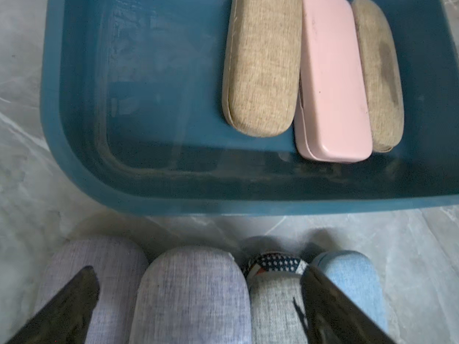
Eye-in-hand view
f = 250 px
Distance and direction, both horizontal and vertical, from the gripper's aim to the grey case located at [273, 317]? No need to be exact. Answer in a sentence.
In the wrist camera view, aligning the jaws with the grey case located at [273, 317] takes a move of 0.04 metres to the right and 0.06 metres down.
Distance and direction, both horizontal and vertical, from the gripper's aim to the pink case located at [330, 76]? No need to be exact. Answer in a sentence.
In the wrist camera view, aligning the jaws with the pink case located at [330, 76] takes a move of 0.12 metres to the right and 0.03 metres up.
Distance and direction, both horizontal and vertical, from the gripper's aim to the lavender case located at [191, 305]? No need to be exact. Answer in a sentence.
In the wrist camera view, aligning the jaws with the lavender case located at [191, 305] takes a move of 0.00 metres to the left and 0.03 metres down.
Along the approach direction, how far is the pink case located at [330, 76] past the fingertips? No need to be exact. Answer in a sentence.
Along the gripper's pointing direction, the pink case located at [330, 76] lies ahead of the fingertips by 0.17 metres.
What is the depth gap between the gripper fingertips and the grey case located at [273, 317], along the approach direction only? No need to be exact. Answer in a sentence.
For the fingertips to be even with the grey case located at [273, 317], the arm must advance 0.02 metres.
the depth at the lavender case located at [191, 305]? No need to be exact. Answer in a sentence.
The lavender case located at [191, 305] lies at roughly 0.12 metres from the camera.
